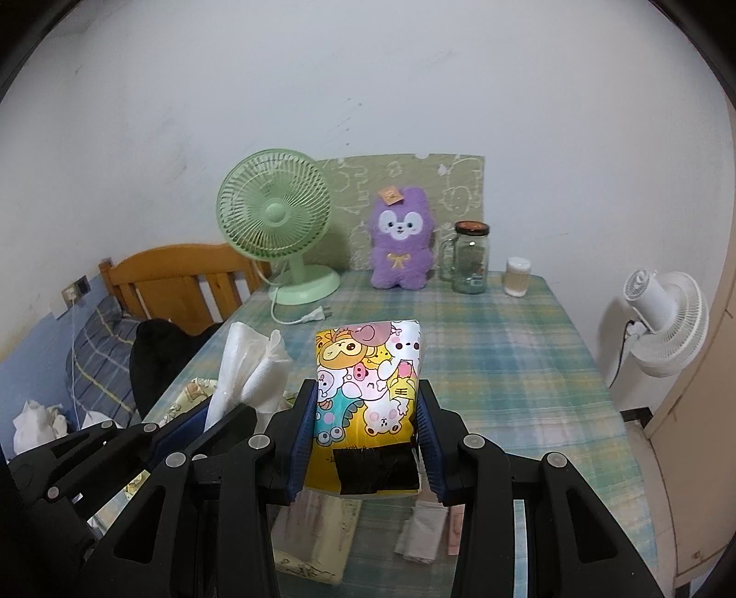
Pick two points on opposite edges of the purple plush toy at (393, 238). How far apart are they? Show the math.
Actual size ≈ 12.1 cm
Edges: (371, 238), (429, 238)
Size in pixels = 429 - 371 = 58 px
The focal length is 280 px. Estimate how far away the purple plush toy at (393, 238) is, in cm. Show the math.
Distance = focal length · actual size / size in pixels = 280 · 12.1 / 58 = 58.4 cm
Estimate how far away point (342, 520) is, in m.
0.162
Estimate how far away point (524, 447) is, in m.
0.262
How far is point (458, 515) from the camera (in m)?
0.207
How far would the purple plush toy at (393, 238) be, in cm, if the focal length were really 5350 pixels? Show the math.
Distance = focal length · actual size / size in pixels = 5350 · 12.1 / 58 = 1116.1 cm
